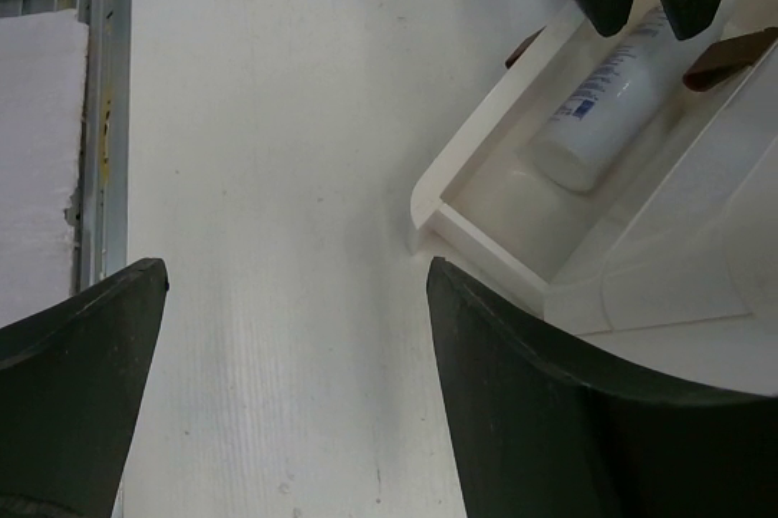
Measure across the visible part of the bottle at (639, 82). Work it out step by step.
Physical size ≈ 4.1 cm
Edges: (609, 56), (663, 103)
Apparent size = √((663 - 609)² + (103 - 56)²) = 72 px
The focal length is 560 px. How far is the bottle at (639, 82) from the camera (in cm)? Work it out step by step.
Distance from the camera = focal length × physical size / apparent size = 560 × 4.1 / 72 = 31.9 cm
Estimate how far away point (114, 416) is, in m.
0.114
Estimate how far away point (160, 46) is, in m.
0.420
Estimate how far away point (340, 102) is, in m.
0.390
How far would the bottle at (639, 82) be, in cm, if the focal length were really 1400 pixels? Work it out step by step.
Distance from the camera = focal length × physical size / apparent size = 1400 × 4.1 / 72 = 79.7 cm
